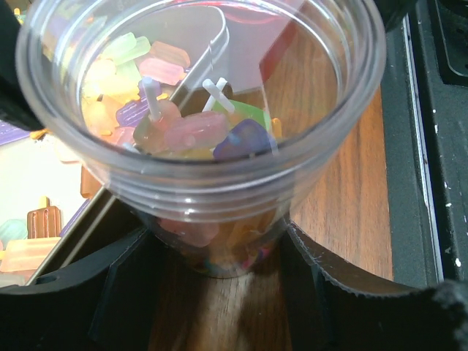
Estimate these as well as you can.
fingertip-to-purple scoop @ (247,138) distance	66 mm
